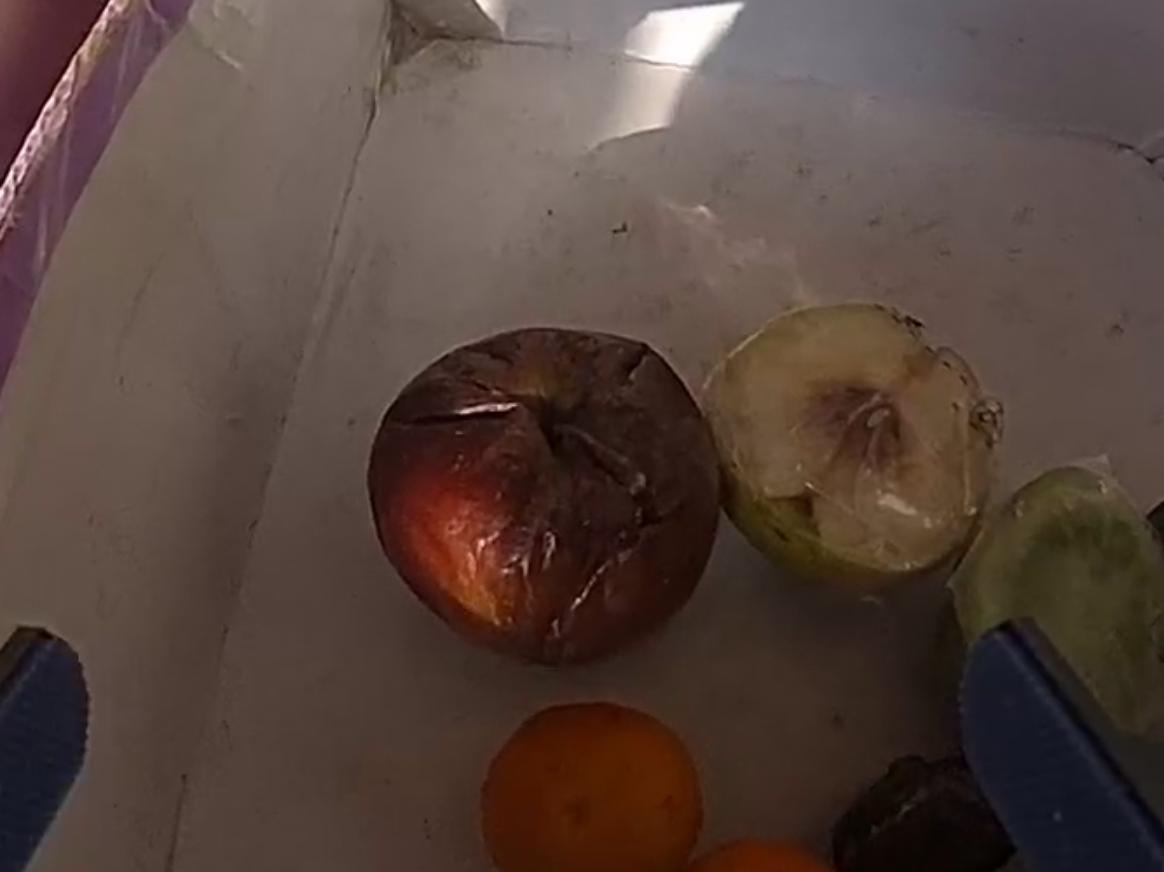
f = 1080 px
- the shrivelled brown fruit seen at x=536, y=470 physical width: 6.2 centimeters.
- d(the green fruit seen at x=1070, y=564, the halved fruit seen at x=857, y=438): 5.2 centimeters.
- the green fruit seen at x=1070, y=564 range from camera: 19.4 centimeters.
